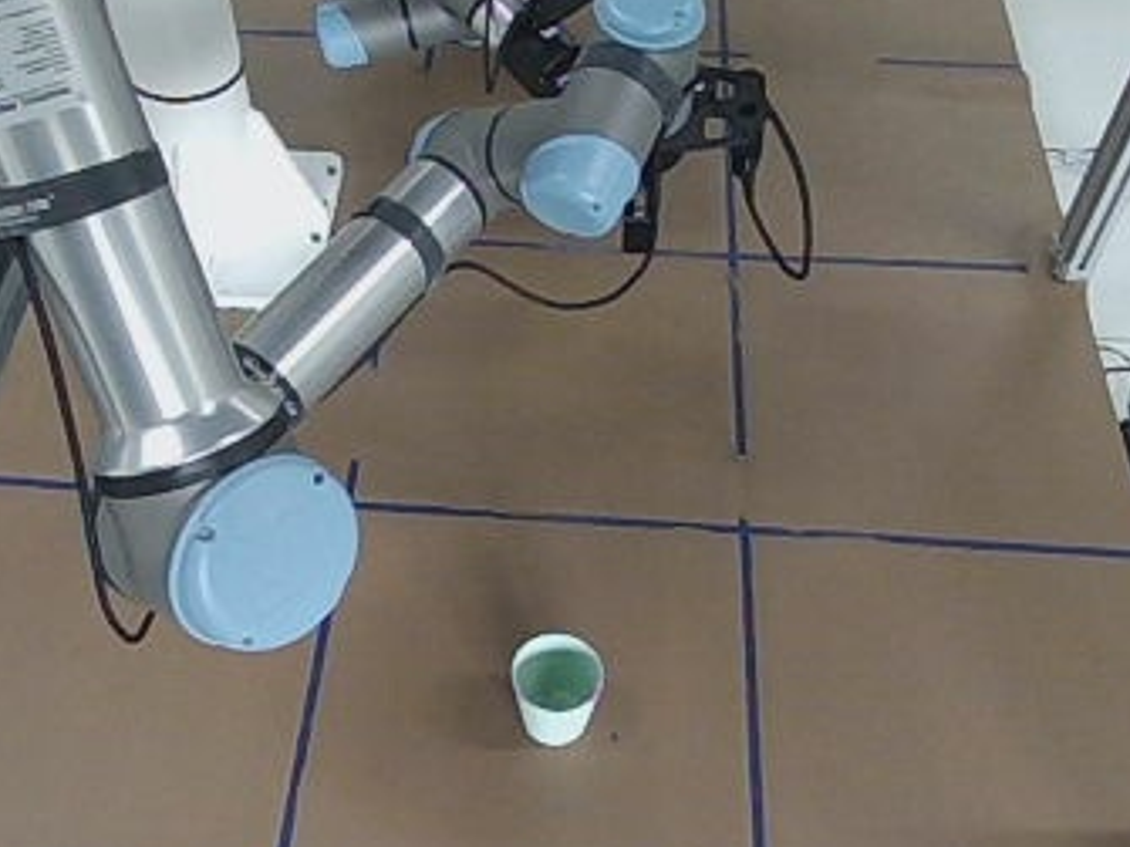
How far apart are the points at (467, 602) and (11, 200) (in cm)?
63.2
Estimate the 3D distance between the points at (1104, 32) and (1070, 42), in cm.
6.4
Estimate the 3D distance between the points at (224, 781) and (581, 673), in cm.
32.5
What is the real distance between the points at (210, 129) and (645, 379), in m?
0.529
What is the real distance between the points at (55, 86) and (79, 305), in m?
0.109
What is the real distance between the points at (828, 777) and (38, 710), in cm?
70.5
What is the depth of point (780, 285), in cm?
143.5
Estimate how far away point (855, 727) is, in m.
1.114
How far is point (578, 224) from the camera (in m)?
0.893
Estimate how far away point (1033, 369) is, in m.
1.361
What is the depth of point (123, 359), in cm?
67.0
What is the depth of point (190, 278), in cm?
67.8
